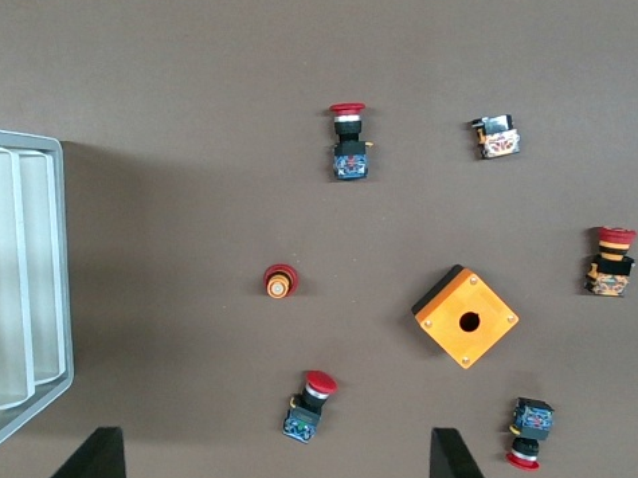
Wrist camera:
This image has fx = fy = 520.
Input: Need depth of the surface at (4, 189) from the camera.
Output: Approximately 19.4 in.
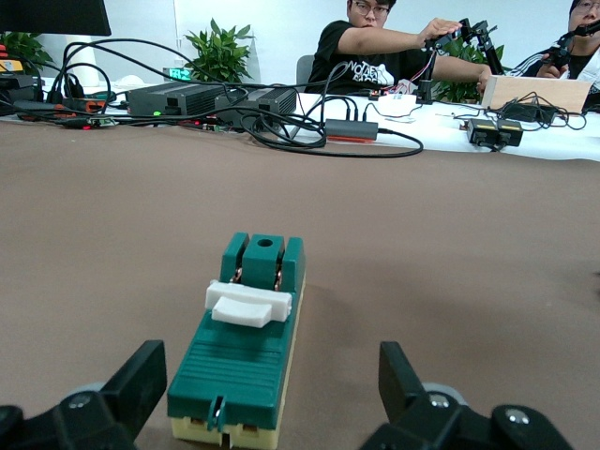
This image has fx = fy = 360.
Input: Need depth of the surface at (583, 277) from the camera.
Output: Approximately 10.8 in.
